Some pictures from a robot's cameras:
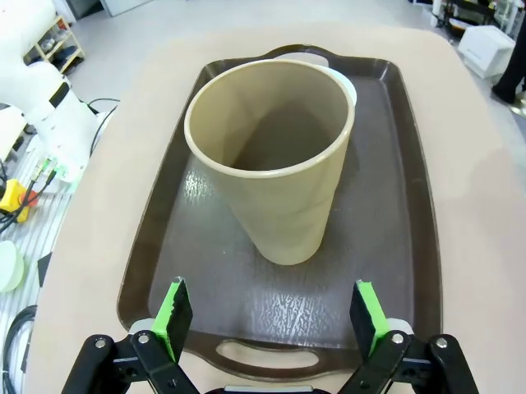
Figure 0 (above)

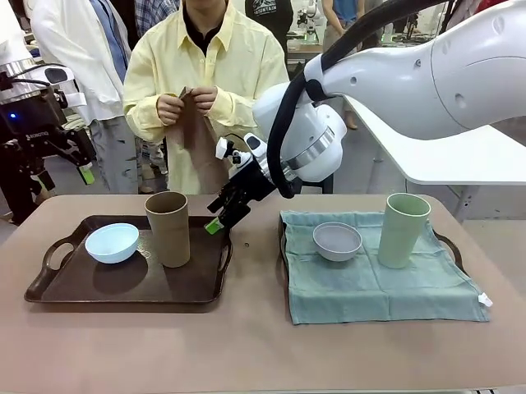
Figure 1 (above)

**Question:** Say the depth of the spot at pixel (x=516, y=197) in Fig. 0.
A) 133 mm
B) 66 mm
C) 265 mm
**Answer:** C

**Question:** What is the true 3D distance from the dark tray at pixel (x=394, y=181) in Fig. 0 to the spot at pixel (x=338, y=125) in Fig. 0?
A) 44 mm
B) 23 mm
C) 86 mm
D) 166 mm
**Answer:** D

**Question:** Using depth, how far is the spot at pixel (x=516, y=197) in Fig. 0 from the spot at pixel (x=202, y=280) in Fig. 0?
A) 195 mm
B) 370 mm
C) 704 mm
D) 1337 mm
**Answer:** B

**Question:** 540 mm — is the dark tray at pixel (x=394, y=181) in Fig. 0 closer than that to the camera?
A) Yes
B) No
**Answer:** A

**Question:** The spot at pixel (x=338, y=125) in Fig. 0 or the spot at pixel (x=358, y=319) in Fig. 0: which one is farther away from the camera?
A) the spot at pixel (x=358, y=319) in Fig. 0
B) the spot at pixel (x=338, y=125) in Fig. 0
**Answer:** B

